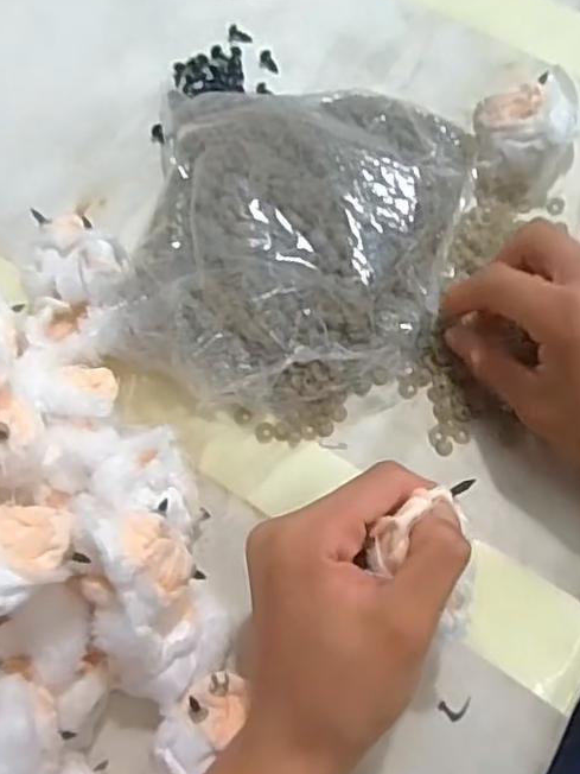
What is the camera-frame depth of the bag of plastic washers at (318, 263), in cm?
40.4
